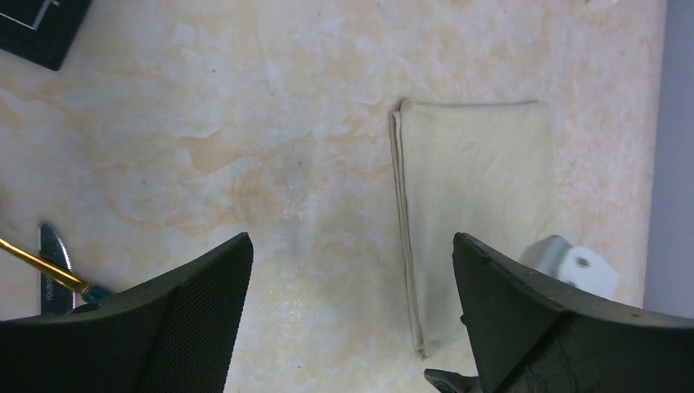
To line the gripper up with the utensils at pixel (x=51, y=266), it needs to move 17.4 centimetres to the left.
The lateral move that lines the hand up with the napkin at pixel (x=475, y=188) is 13.7 centimetres to the right.
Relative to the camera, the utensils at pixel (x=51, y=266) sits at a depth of 20.1 centimetres.
